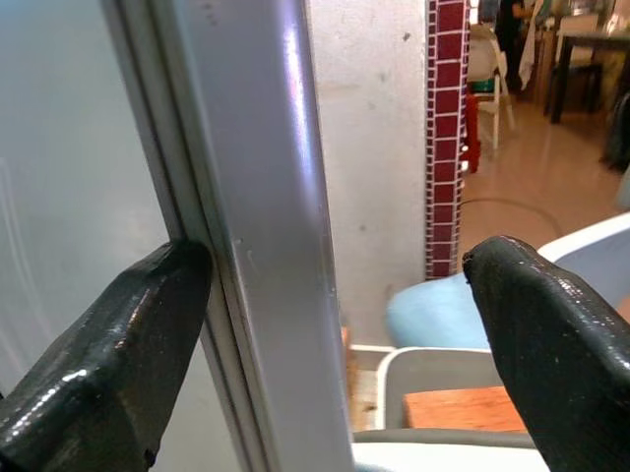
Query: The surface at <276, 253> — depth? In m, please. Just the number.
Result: 0.098
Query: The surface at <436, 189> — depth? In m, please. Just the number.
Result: 0.844
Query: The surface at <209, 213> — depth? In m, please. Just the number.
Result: 0.093
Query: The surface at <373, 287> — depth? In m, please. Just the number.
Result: 1.011
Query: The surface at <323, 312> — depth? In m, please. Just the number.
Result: 0.109
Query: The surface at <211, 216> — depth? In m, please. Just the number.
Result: 0.093
